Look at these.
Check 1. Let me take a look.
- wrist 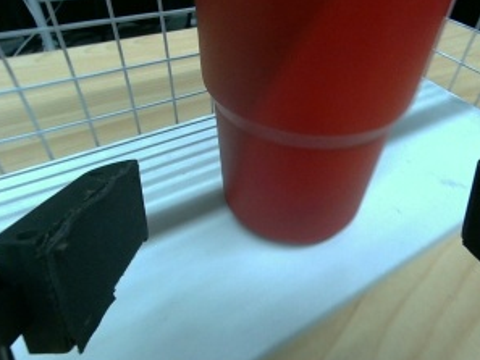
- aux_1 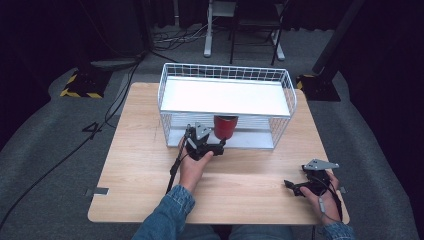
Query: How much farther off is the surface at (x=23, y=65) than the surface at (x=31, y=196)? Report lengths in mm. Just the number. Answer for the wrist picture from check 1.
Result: 145
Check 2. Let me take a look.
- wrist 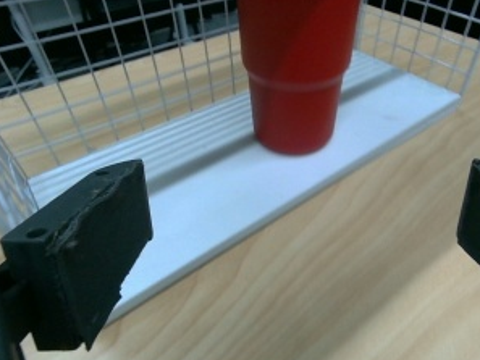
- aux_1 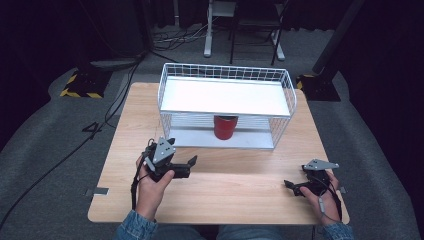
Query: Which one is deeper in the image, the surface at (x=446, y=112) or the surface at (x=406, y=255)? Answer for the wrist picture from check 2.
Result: surface at (x=446, y=112)
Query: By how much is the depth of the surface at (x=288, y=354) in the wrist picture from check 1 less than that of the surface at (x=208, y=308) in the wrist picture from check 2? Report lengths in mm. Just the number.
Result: 77
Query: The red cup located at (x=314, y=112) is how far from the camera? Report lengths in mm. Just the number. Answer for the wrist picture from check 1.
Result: 107
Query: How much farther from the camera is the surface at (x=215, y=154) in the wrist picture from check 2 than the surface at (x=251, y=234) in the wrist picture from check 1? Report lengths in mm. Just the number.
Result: 135
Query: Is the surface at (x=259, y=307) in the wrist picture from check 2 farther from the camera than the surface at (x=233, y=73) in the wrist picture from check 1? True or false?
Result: True.
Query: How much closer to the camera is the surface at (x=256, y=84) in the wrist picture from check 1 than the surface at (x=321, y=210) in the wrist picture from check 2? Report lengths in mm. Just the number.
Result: 164
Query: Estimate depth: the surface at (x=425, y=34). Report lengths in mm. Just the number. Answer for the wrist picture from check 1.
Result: 97
